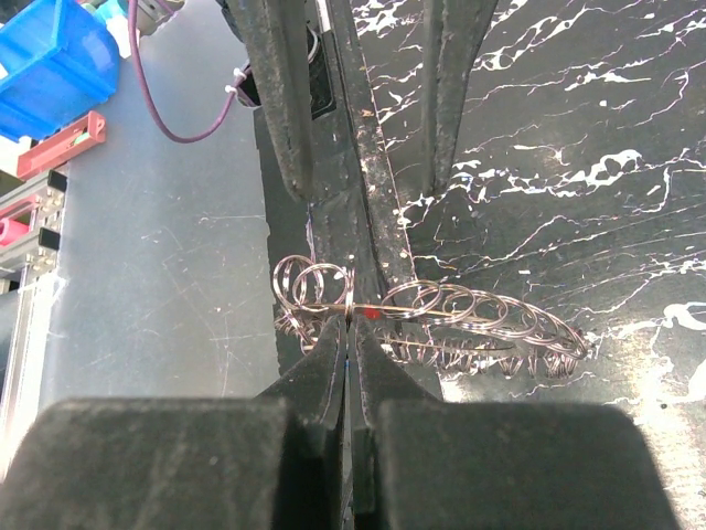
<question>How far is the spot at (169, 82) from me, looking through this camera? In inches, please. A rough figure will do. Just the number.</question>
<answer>26</answer>
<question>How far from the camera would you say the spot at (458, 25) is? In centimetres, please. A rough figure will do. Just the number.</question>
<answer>9</answer>
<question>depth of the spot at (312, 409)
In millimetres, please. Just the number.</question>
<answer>73</answer>
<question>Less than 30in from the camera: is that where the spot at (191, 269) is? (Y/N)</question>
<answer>Y.</answer>
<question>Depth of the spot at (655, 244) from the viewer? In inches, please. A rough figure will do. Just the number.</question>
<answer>13</answer>
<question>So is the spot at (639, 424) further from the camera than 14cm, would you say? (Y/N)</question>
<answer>Y.</answer>
